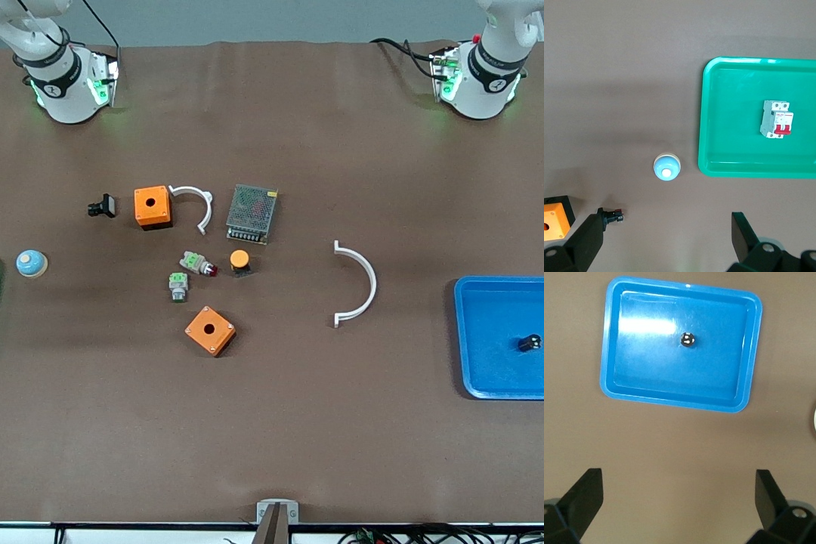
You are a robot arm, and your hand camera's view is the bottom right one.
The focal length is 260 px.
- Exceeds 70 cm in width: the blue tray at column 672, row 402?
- No
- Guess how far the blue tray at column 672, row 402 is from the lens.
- 58.5 cm
